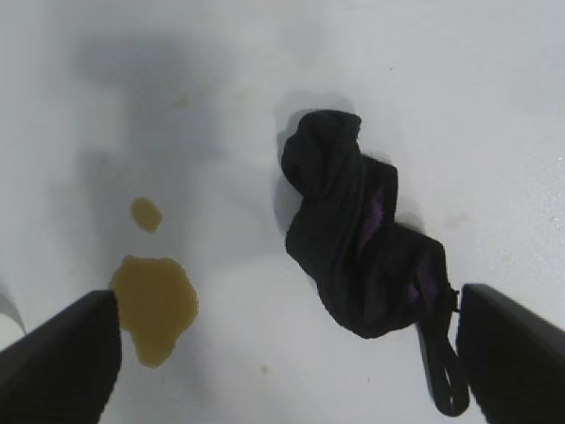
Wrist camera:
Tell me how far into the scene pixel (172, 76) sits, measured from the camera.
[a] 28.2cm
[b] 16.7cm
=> a
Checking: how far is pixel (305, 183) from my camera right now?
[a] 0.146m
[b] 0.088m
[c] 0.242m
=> c
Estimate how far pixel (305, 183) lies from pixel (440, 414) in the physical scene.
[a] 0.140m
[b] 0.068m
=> a
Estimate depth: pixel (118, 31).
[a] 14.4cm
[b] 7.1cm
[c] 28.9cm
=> c
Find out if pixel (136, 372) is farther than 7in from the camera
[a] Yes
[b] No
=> a
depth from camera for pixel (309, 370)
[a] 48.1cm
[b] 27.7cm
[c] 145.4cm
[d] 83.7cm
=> b
